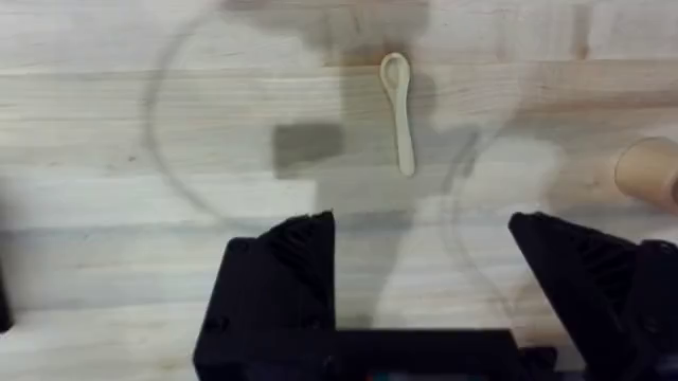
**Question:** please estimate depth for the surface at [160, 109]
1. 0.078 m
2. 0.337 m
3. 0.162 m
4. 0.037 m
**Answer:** 2.

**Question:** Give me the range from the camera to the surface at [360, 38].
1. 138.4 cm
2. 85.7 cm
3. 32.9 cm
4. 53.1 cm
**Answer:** 3.

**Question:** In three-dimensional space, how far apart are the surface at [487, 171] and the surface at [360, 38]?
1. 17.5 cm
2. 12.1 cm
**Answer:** 1.

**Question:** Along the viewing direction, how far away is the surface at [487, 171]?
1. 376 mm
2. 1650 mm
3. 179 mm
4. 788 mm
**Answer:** 1.

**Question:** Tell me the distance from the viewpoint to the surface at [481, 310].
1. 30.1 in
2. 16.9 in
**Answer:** 2.

